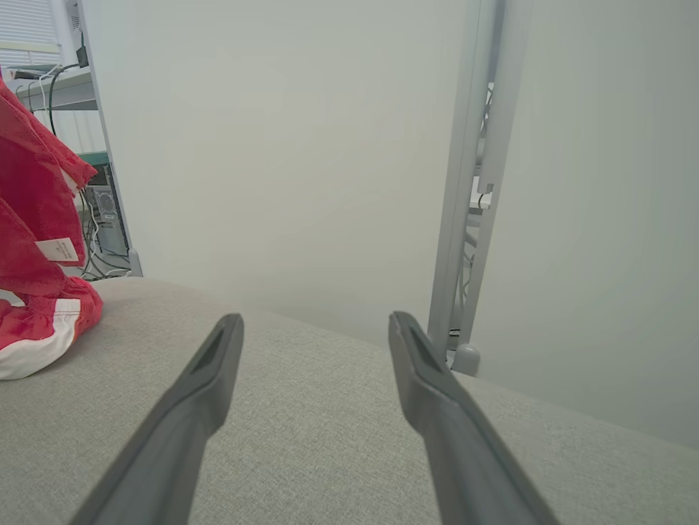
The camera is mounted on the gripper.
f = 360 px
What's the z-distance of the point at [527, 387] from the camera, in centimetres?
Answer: ~57.0 cm.
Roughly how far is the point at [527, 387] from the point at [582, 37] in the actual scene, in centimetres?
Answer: ~46.6 cm.
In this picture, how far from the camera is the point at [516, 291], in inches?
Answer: ~21.4 in.
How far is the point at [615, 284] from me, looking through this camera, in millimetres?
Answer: ~480 mm.
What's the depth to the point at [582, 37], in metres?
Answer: ~0.440 m.
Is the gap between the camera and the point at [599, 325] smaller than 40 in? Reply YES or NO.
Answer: YES.
